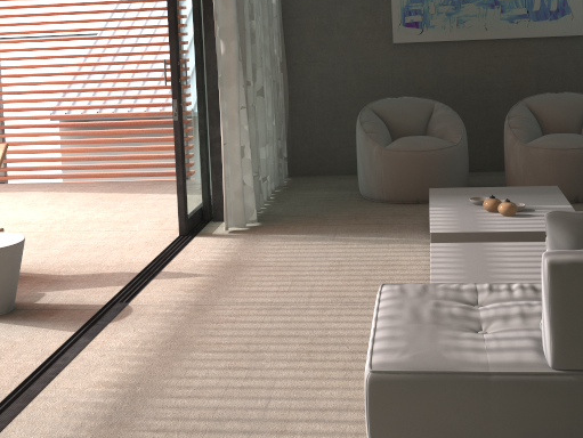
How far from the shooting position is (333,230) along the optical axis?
23.9 ft

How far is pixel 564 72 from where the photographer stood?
30.1 feet

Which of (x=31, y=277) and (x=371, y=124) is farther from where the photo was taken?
(x=371, y=124)

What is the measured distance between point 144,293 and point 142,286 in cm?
18

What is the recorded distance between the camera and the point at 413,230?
7.18 m

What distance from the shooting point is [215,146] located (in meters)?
7.66

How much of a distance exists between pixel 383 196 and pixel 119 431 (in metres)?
4.49

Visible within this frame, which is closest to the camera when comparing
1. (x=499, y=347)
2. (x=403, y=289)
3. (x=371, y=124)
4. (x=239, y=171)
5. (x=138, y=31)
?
(x=499, y=347)

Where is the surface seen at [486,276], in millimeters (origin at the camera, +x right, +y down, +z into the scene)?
(946, 272, 5009)

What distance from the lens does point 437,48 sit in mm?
9261

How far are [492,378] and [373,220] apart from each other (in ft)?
13.7

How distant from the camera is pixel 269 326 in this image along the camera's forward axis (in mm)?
5214

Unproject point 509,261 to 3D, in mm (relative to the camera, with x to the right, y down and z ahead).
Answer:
(1112, 211, 5263)

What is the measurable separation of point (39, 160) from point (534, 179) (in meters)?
4.92

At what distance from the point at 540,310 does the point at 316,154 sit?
584cm

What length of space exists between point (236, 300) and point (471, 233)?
1422 millimetres

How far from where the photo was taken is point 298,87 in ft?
31.2

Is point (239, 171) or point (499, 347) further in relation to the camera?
point (239, 171)

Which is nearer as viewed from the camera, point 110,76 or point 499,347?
point 499,347

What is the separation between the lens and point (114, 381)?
456 cm

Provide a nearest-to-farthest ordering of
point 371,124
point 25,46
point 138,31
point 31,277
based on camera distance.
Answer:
point 31,277
point 371,124
point 138,31
point 25,46

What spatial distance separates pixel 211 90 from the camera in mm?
7571

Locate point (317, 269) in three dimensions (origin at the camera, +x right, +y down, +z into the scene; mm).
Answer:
(159, 301, 6261)
